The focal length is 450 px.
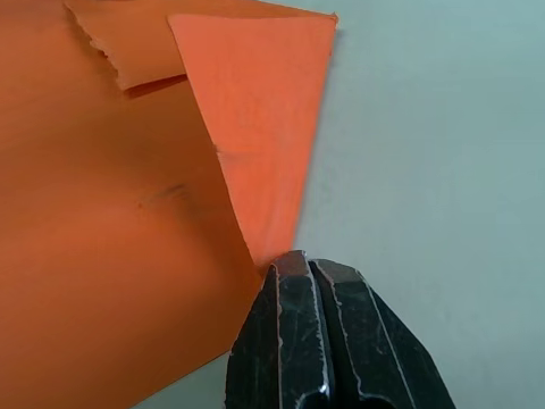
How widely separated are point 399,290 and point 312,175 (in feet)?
0.12

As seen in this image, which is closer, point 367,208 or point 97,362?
point 97,362

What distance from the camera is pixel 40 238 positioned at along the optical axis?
10.3 centimetres

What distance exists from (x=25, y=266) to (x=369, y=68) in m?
0.11

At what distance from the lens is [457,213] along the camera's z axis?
0.390 feet

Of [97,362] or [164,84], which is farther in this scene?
[164,84]

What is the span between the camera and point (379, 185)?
0.393 ft

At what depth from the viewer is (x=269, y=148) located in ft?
0.38

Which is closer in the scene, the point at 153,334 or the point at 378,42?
the point at 153,334

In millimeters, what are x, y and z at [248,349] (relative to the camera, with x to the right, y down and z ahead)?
(-4, 22, 66)

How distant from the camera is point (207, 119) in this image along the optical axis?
0.375 feet

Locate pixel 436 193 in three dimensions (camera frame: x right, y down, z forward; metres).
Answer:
(0.045, -0.003, 0.121)

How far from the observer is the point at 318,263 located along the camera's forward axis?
0.09 meters

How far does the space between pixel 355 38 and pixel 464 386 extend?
10.6 centimetres

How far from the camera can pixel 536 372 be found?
0.326ft

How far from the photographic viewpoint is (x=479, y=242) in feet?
0.38

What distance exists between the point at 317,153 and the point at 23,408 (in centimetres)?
8.9

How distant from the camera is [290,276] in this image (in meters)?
0.08

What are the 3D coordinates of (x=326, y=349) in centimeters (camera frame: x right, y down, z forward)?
(0.8, 2.1, 6.4)

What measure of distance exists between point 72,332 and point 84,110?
0.191 ft

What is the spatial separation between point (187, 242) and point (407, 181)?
61 millimetres
